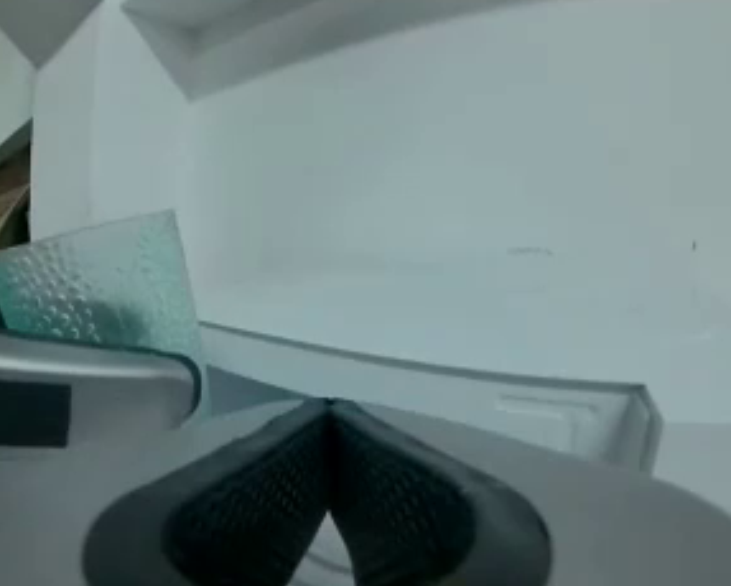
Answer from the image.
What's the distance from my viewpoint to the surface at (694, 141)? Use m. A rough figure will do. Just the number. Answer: 0.30
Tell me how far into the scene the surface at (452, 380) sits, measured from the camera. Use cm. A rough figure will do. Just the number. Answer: 17
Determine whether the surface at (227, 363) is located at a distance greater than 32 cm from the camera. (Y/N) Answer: N
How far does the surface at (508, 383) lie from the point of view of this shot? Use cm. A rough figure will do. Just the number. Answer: 16
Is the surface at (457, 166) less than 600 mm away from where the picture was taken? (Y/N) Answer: Y
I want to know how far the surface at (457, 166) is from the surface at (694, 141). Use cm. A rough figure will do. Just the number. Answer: 26
